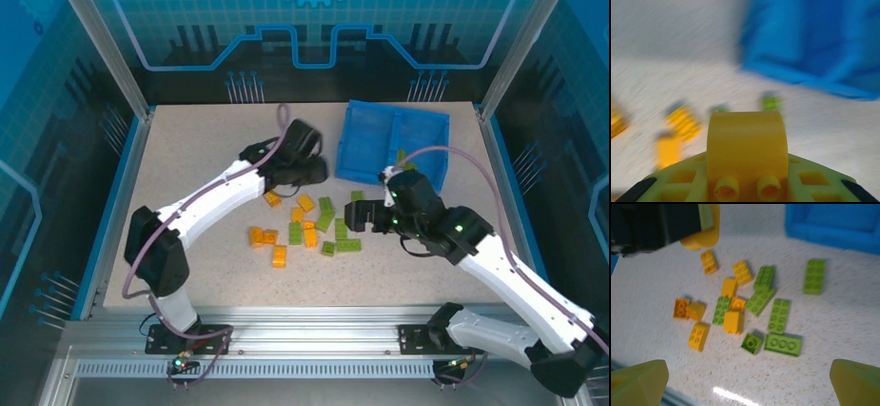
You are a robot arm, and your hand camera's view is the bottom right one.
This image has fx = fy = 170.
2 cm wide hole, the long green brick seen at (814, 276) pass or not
No

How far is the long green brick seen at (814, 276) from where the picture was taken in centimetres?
29.9

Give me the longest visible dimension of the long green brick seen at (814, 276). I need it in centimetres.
6.7

